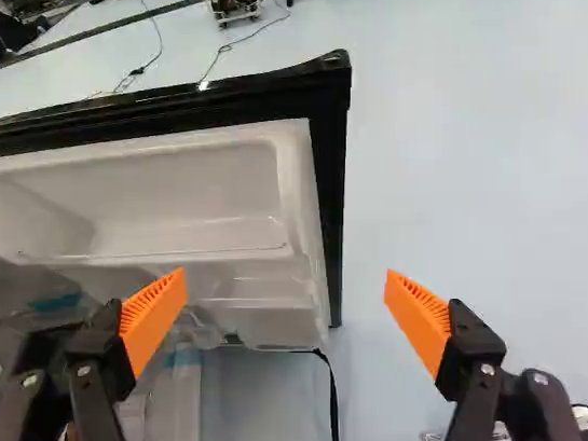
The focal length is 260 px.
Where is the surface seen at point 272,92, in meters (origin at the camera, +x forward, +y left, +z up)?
(0.205, 0.017, 0.103)

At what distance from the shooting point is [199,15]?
2.998 m

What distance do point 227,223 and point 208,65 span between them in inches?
93.00

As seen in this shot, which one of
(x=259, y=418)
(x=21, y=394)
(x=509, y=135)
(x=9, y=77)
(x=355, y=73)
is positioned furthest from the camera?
(x=9, y=77)

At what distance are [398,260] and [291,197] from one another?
2.768 ft

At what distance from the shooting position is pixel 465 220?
1012mm

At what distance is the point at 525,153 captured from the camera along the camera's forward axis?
1.162m

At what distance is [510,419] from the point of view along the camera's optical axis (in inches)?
4.16

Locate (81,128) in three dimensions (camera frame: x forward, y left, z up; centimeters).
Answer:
(23.1, 19.8, 8.6)

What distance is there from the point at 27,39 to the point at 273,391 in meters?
5.915

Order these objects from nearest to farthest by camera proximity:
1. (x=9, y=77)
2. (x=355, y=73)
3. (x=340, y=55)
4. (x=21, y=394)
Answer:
(x=21, y=394) → (x=340, y=55) → (x=355, y=73) → (x=9, y=77)

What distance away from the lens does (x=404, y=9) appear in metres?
2.263

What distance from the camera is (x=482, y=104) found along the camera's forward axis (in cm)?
139.4

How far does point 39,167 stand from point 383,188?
1119 millimetres

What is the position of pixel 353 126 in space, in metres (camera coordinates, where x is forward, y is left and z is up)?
(1.436, -0.328, 0.522)

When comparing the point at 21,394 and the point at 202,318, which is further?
the point at 202,318

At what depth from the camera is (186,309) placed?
0.497 meters

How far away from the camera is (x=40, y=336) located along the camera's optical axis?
0.587 metres

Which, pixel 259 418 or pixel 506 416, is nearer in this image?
pixel 506 416

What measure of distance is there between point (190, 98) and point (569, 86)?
2.070 metres

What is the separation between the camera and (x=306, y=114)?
221 millimetres

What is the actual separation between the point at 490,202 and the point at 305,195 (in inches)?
43.48

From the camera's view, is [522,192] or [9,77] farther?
[9,77]
